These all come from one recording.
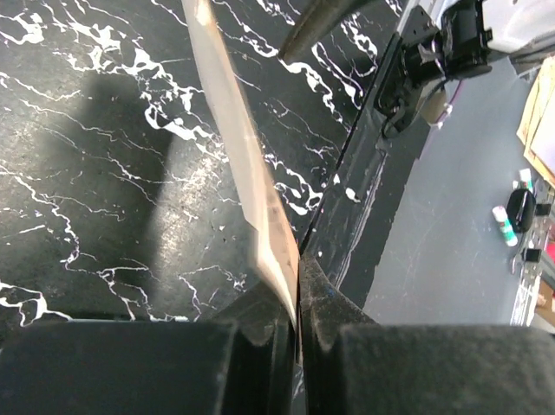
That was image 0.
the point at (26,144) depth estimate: 30.8 cm.
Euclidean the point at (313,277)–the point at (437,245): 52.4 cm.
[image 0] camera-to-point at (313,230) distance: 45.0 cm.
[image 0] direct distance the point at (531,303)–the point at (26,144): 87.1 cm.
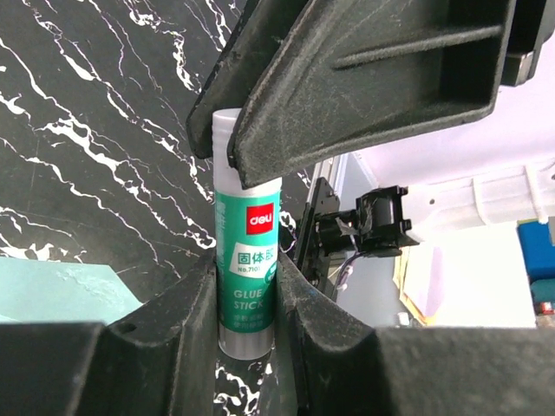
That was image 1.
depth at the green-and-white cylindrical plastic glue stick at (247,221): 11.3 cm.
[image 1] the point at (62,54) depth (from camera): 29.3 cm.
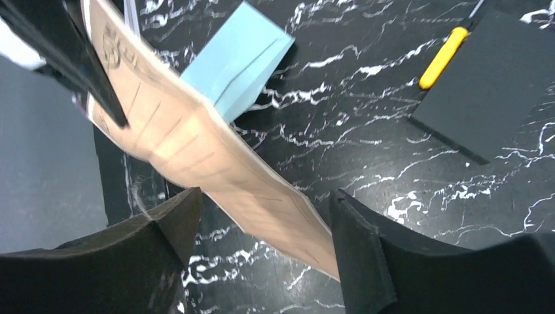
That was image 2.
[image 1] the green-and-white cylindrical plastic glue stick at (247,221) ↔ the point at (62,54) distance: 27.7 cm.
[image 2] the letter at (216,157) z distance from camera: 15.7 cm.
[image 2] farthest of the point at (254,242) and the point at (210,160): The point at (254,242).
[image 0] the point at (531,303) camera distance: 72.9 cm.
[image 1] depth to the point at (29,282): 23.9 cm.
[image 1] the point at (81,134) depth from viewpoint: 29.4 cm.
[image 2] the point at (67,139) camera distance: 52.3 cm.
